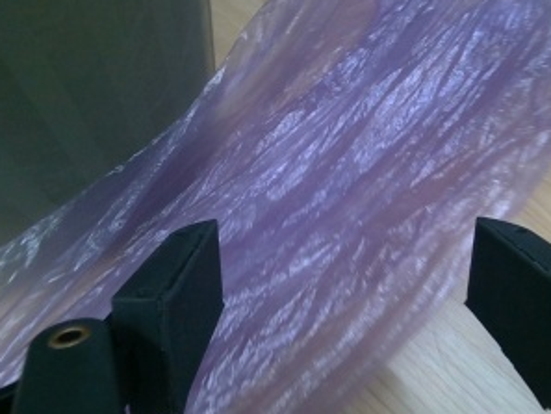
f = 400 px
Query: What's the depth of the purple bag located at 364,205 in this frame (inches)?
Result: 7
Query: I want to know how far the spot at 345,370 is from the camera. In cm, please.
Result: 13
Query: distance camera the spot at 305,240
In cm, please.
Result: 16
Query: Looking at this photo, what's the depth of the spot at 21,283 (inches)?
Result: 6
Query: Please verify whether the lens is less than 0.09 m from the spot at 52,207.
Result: no
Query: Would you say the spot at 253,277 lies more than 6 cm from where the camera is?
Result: yes
